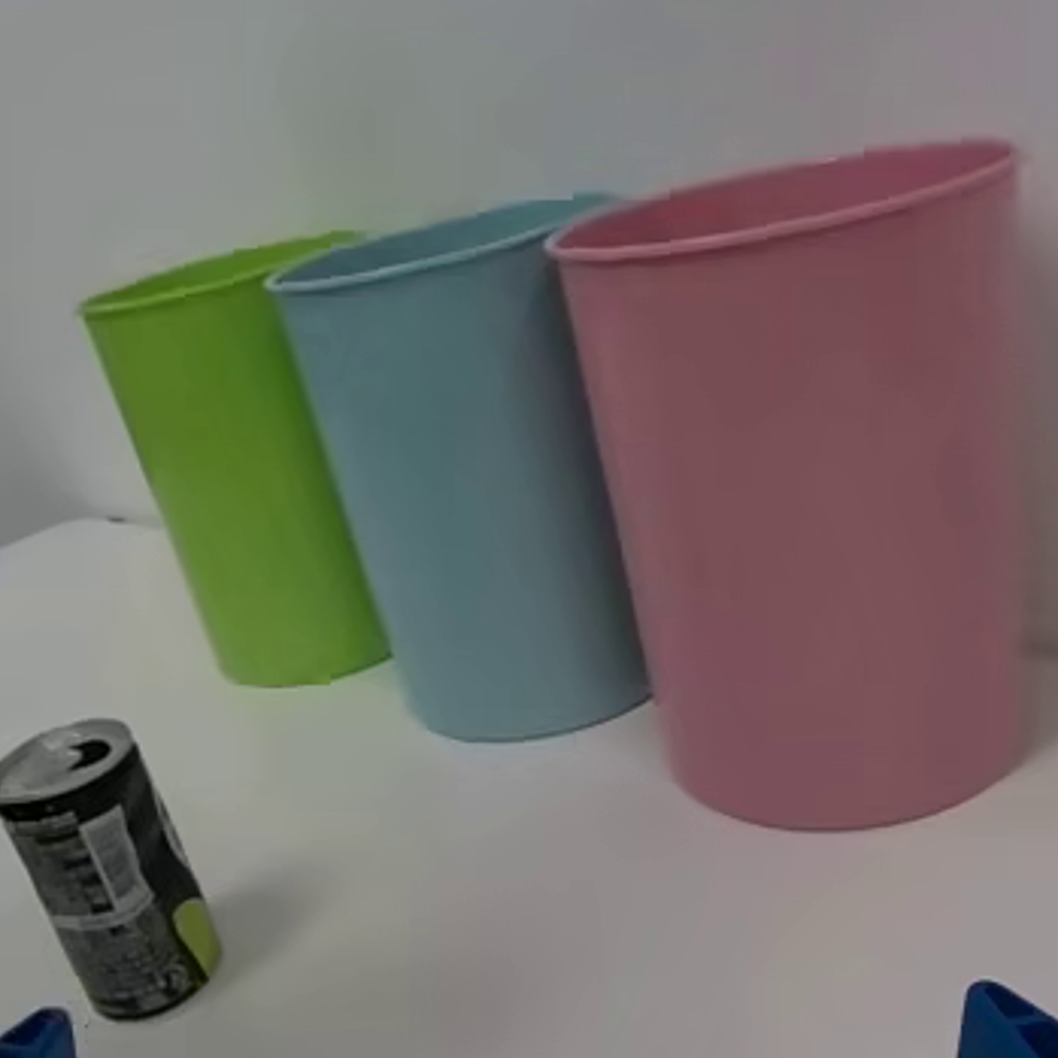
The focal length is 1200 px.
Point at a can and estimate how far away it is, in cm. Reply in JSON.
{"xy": [104, 871], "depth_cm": 41.2}
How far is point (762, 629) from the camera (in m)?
0.420
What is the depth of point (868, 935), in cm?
39.8
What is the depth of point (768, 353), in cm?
36.7
